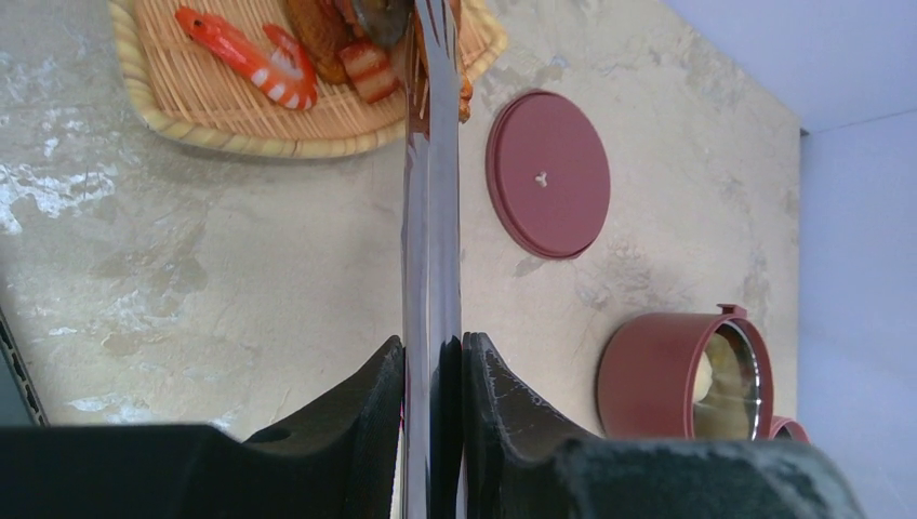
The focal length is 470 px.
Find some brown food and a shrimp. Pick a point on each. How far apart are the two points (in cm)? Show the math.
Brown food: pixel (316, 21), depth ≈ 26.9 cm
Shrimp: pixel (281, 72), depth ≈ 25.0 cm
Difference in the image plane ≈ 4.0 cm
Depth difference = 26.9 − 25.0 = 1.9 cm
Total distance = √(difference in the image plane² + depth difference²) = √(4.0² + 1.9²) = 4.4 cm
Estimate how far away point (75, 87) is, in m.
0.220
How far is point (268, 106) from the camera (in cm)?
25.4
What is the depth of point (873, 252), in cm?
69.6
